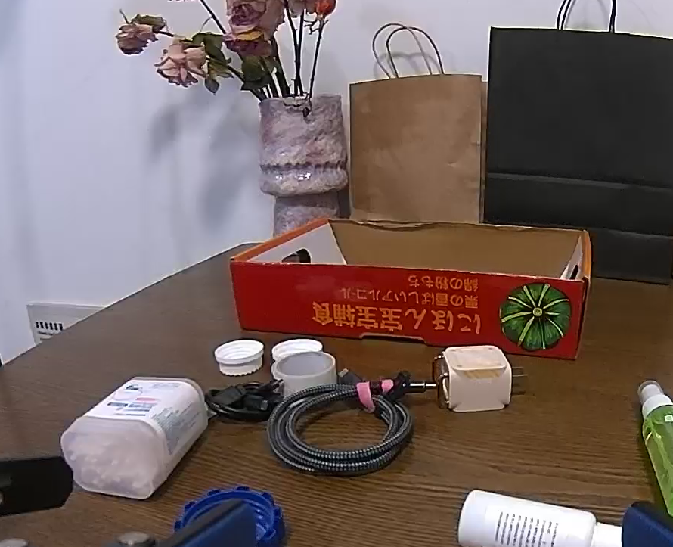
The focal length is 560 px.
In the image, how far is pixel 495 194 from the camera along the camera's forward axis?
0.721 m

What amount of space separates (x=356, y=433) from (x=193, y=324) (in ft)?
0.982

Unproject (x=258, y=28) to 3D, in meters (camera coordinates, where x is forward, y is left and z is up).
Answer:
(0.708, 0.115, 0.332)

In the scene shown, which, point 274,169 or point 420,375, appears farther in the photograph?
point 274,169

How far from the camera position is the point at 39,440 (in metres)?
0.377

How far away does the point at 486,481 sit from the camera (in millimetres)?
291

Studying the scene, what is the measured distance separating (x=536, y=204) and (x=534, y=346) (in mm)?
311

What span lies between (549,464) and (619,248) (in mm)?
459

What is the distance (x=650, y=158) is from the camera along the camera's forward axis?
620 millimetres

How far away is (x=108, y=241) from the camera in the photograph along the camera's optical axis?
1195 millimetres

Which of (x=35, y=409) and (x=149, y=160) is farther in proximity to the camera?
(x=149, y=160)

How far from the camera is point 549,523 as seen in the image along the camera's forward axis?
214 millimetres

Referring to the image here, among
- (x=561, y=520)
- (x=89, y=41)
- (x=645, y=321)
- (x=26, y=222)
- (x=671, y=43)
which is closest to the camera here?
(x=561, y=520)

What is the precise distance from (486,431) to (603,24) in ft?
2.164

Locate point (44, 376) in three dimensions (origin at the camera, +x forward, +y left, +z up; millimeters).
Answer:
(500, 294, -87)

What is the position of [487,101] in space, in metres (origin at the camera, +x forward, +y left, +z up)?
(0.769, -0.207, 0.254)

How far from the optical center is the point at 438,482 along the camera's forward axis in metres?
0.297

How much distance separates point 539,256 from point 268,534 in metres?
0.509

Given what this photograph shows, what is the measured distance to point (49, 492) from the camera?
17.2cm

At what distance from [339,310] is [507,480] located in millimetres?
252

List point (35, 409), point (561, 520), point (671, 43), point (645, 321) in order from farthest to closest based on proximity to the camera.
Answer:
point (671, 43)
point (645, 321)
point (35, 409)
point (561, 520)

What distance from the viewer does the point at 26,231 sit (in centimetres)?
131.7

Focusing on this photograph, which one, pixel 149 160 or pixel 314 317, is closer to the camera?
pixel 314 317
